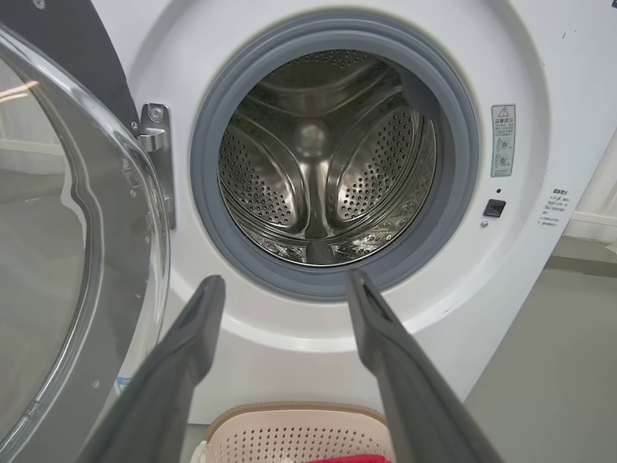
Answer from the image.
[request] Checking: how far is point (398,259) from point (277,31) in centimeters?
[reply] 29.6
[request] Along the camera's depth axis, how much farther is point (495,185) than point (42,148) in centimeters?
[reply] 19.2
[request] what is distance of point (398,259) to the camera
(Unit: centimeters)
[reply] 41.6
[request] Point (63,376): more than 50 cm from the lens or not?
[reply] No
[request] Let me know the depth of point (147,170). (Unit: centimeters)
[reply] 17.2
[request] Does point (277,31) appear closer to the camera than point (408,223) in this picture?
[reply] Yes
